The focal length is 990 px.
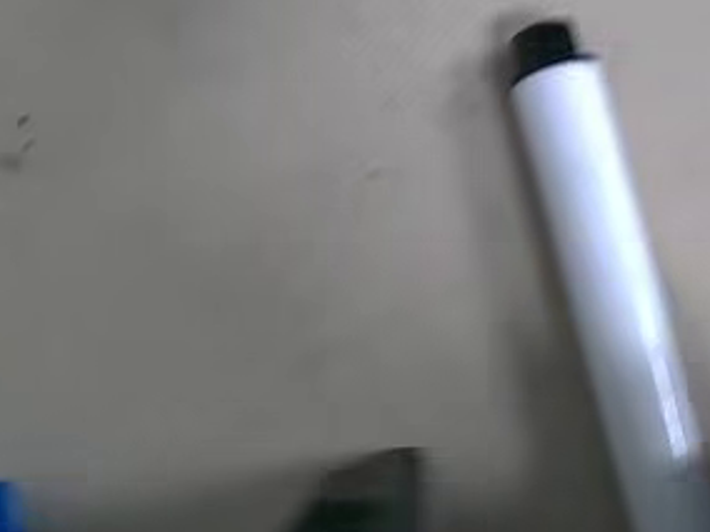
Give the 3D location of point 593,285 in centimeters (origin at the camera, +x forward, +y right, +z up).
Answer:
(10.5, 2.6, -0.2)

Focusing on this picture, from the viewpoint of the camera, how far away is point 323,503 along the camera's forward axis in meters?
0.094

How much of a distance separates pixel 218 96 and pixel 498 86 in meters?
0.031

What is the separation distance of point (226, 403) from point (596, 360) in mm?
41

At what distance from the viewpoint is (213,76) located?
0.379ft

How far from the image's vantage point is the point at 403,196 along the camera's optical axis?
112 mm

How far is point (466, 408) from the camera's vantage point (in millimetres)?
108

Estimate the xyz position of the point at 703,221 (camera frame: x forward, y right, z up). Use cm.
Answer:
(10.7, 3.9, 0.5)

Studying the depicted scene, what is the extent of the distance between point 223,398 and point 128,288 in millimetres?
16

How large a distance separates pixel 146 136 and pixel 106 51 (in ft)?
0.036

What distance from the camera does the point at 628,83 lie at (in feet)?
0.360

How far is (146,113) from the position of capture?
0.382 feet

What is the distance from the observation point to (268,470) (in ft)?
0.358

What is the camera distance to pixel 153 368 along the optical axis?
0.367 ft

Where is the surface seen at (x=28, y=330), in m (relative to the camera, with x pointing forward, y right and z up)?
(0.114, -0.036, -0.008)

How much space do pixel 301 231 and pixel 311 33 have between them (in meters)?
0.022

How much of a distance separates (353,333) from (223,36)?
3.7 cm

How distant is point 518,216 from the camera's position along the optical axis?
0.364 feet
